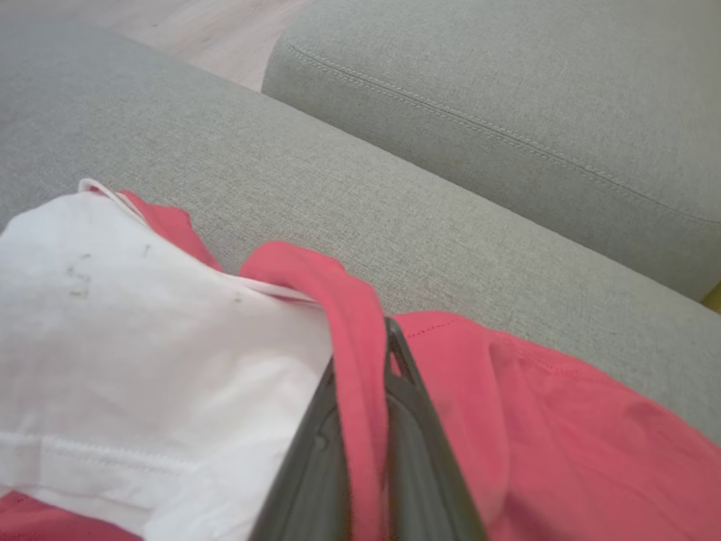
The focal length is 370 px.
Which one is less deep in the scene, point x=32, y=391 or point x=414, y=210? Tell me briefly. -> Pretty sure it's point x=32, y=391.
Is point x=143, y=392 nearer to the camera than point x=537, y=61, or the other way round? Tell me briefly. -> Point x=143, y=392, it seems.
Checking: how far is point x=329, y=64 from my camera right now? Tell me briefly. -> It's roughly 40.3 cm from the lens.
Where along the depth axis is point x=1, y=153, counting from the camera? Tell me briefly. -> Roughly 22.7 cm.
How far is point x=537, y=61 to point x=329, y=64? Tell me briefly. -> Around 21.3 cm.
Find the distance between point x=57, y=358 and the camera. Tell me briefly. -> 10.5 cm.
